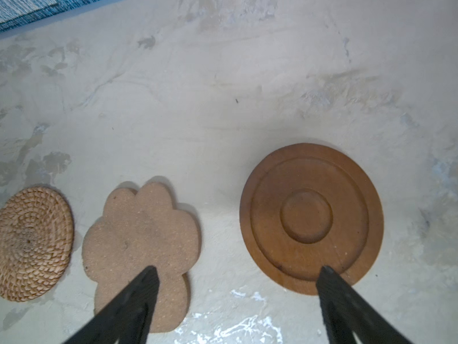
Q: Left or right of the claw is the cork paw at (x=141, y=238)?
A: Left
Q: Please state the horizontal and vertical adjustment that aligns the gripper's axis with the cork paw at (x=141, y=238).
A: Left 8.7 centimetres, down 4.7 centimetres
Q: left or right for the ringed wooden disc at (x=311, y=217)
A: Right
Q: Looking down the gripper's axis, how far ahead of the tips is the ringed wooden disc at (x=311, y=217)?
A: Around 6.1 centimetres
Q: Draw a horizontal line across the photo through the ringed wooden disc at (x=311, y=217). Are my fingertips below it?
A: Yes
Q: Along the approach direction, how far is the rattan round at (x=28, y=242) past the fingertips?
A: Around 8.9 centimetres
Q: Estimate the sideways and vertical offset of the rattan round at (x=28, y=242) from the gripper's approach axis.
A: Left 21.7 centimetres, down 6.8 centimetres
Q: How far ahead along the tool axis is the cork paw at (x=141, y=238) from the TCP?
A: Around 7.3 centimetres
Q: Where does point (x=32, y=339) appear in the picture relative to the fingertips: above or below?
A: Below
